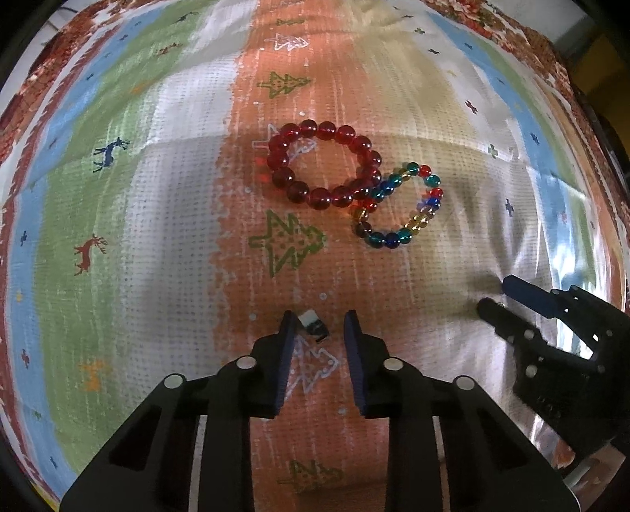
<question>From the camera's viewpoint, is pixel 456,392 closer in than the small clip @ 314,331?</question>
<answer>Yes.</answer>
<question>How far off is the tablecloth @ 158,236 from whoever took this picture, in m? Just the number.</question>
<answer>0.120</answer>
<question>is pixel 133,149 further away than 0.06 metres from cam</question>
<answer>Yes.</answer>
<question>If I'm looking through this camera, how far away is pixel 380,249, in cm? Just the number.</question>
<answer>14.0</answer>
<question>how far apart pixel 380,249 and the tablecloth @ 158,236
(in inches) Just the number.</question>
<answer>5.2</answer>
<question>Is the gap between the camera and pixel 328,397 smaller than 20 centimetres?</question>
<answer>Yes.</answer>
